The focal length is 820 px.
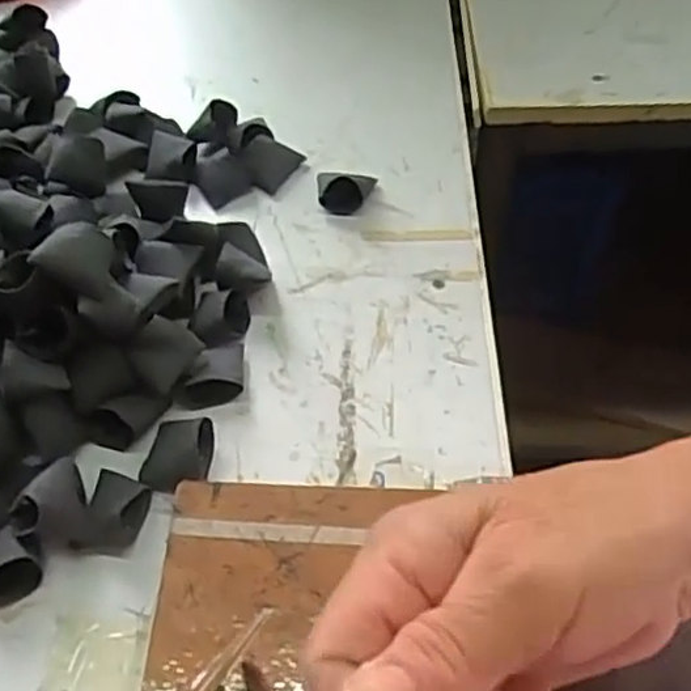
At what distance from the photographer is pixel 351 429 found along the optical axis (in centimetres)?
48.9

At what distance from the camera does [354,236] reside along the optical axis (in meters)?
0.581

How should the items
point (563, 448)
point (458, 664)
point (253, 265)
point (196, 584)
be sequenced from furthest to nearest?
point (563, 448) > point (253, 265) > point (196, 584) > point (458, 664)

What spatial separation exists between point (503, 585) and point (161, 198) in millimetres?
439

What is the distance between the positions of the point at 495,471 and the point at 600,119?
341 mm

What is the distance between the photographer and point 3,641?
1.371 feet

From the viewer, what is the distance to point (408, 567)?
0.706 feet

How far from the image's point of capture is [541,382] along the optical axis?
3.780 feet

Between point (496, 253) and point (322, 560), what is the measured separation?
73.6 cm

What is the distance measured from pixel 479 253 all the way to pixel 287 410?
0.178 metres

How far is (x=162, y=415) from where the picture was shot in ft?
1.597

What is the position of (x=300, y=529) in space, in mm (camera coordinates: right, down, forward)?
(-25, 95, 440)

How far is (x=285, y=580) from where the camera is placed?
0.425 m

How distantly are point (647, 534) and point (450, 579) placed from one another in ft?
0.166

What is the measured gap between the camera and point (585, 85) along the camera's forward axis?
0.663m

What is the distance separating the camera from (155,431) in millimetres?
486

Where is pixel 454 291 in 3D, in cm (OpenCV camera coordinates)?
(7.1, -3.7, 54.7)

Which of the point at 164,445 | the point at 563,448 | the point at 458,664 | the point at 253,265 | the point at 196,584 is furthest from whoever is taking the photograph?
the point at 563,448

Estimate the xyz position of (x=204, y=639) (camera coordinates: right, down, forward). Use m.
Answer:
(-0.069, 0.141, 0.408)

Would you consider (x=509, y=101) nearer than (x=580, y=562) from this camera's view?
No

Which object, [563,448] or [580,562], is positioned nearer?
[580,562]

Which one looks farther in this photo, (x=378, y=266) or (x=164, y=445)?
(x=378, y=266)

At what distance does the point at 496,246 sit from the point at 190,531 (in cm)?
74.5
